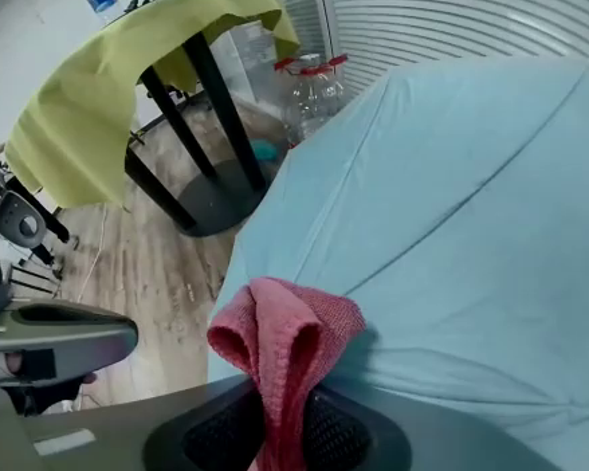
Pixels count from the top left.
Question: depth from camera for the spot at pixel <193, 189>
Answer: about 113.6 cm

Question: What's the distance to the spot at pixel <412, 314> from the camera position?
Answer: about 9.1 cm

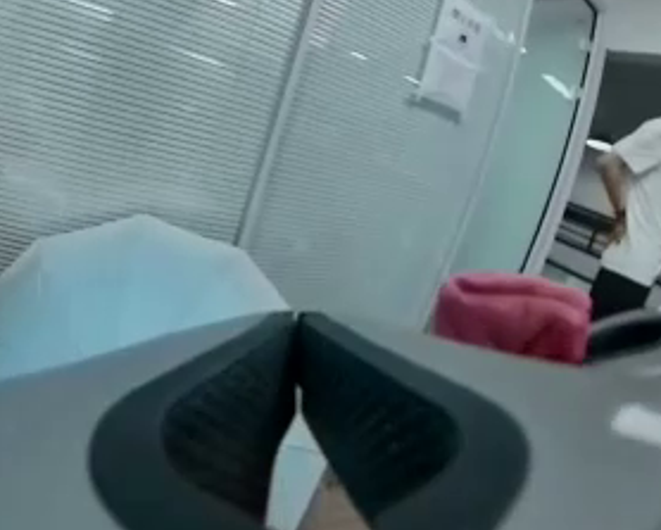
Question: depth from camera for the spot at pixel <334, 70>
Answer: about 114.3 cm

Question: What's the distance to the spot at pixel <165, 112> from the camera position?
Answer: about 94.6 cm

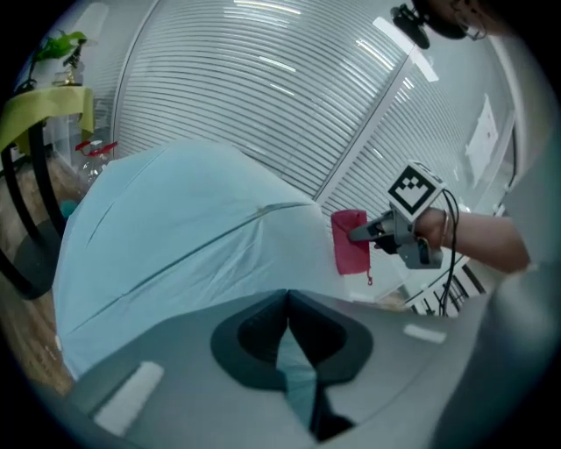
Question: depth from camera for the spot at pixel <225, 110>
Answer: about 34.1 cm

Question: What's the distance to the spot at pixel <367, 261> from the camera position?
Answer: about 24.4 cm

